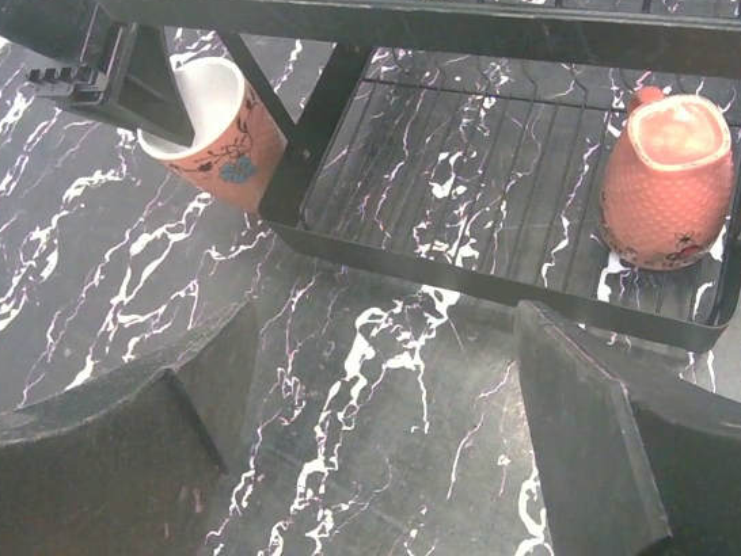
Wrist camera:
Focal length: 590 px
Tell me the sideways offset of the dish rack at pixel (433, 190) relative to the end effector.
Right 0.040 meters.
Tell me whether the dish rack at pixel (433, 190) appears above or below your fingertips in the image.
Above.
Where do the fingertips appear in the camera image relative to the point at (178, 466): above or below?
Above.
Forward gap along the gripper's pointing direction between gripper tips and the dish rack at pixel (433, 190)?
0.222 meters.
